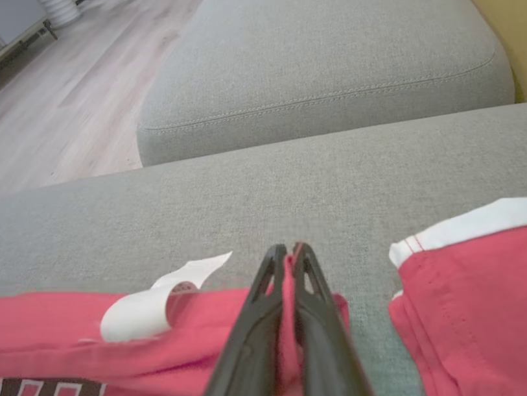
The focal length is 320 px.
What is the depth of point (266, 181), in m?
0.278
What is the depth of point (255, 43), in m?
0.486
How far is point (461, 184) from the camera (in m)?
0.226
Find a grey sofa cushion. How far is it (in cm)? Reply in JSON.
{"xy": [321, 50], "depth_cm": 43.6}
